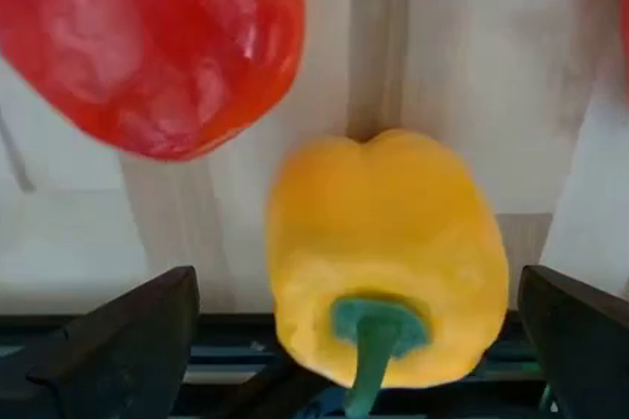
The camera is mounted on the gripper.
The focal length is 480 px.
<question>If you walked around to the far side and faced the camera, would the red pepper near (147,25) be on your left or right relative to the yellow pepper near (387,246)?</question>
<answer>Right.</answer>
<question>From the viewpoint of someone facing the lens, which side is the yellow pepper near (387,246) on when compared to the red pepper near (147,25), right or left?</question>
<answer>Left.</answer>
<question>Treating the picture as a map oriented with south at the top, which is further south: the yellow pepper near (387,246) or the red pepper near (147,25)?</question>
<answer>The red pepper.</answer>
